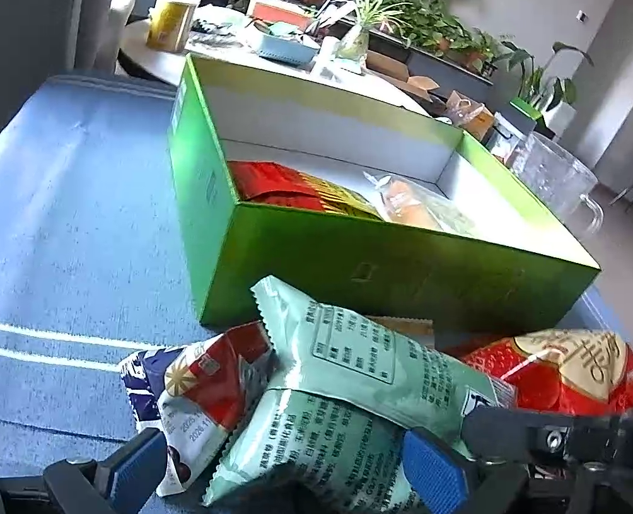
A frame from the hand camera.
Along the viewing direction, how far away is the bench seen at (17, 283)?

186 mm.

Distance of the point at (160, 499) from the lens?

139 mm.

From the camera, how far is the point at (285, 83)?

353 mm.

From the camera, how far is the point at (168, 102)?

397 mm.

